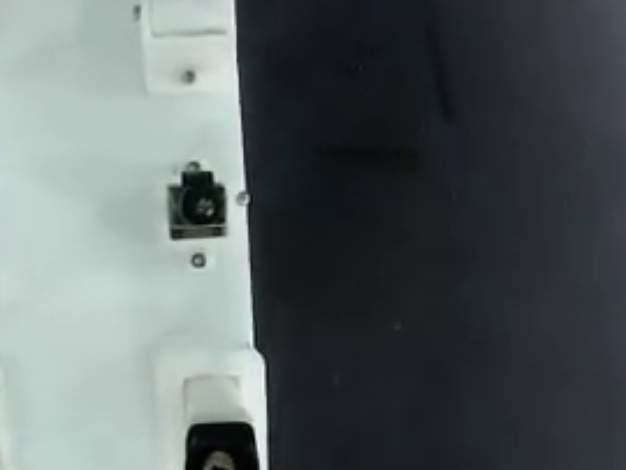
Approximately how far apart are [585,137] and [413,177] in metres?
0.107

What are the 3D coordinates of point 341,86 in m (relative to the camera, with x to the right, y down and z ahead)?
(0.012, -0.058, 0.185)

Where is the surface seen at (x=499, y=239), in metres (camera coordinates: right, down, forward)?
(0.081, 0.000, 0.202)

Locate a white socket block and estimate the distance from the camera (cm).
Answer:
[223,399], 12.7 cm

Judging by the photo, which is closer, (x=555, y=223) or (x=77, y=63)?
(x=77, y=63)

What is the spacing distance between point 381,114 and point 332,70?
0.025 metres

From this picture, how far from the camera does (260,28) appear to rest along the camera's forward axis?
178mm

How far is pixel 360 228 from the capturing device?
0.184m

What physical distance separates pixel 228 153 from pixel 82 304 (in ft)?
0.230

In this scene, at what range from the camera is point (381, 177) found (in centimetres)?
18.7

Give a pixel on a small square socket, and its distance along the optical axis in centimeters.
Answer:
(200,197), 14.0 centimeters

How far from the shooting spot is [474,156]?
0.200 meters

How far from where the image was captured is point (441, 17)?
0.655 ft

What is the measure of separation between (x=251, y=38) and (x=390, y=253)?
0.321ft

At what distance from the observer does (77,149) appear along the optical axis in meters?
0.149

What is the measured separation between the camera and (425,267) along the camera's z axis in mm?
191

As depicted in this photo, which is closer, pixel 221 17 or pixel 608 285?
pixel 221 17

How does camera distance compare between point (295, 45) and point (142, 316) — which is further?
point (295, 45)

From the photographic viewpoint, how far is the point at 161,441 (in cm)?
15.2
